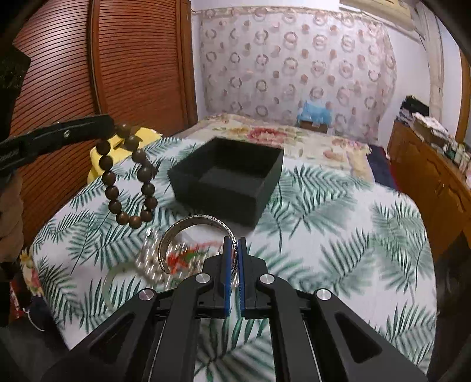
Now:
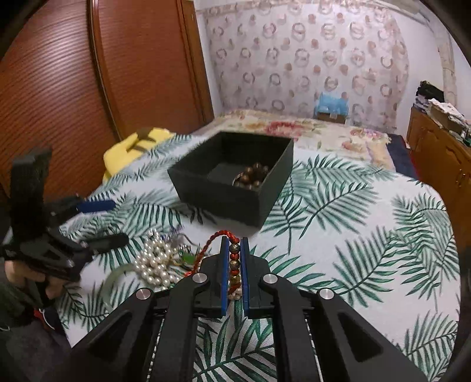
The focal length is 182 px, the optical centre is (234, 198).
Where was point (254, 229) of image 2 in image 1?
[248, 229]
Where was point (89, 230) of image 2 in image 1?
[80, 228]
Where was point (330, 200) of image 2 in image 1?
[314, 206]
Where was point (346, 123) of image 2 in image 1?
[328, 133]
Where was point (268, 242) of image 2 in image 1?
[262, 242]
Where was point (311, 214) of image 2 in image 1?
[298, 218]
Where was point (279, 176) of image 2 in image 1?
[271, 183]
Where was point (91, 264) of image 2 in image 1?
[86, 262]
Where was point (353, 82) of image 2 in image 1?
[339, 92]
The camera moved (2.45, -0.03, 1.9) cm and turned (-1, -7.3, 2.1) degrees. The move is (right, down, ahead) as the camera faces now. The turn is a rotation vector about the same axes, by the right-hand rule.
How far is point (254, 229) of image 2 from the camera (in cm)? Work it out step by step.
Match in image 1: (248, 229)
Lens distortion: small
Without the rotation = (248, 229) rotated by (1, 7.3, -2.1) degrees = (273, 225)
Shift in x = 273 - 254 = 19 px
Pixels from centre = 273 - 234 = 39 px
Depth = (focal length · move right - pixels from centre · move ahead) / shift = (182 · 2.45 - 39 · 1.9) / 19 = (445.9 - 74.1) / 19 = 371.8 / 19 = 19.6 cm
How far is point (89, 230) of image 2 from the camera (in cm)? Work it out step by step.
Match in image 1: (80, 228)
Lens distortion: too large to triangulate
Estimated depth ≈ 24.1 cm
